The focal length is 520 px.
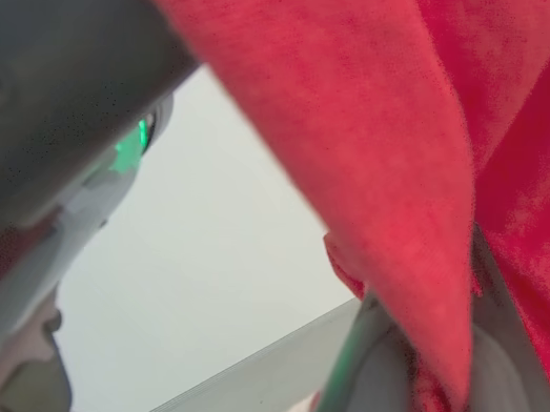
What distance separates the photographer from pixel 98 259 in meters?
0.701

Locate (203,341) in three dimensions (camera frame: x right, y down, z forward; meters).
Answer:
(-0.096, 0.194, 0.803)

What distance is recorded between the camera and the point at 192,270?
0.759 m

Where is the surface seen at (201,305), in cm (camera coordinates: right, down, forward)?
(-9.6, 13.9, 78.2)

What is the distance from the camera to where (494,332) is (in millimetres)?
69

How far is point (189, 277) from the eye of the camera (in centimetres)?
76.0

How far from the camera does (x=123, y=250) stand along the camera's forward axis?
0.711m

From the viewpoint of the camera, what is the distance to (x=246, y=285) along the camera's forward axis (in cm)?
79.9

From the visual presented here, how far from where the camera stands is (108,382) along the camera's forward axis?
767 mm

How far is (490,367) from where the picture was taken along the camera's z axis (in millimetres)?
65

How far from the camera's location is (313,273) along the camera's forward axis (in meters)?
0.840
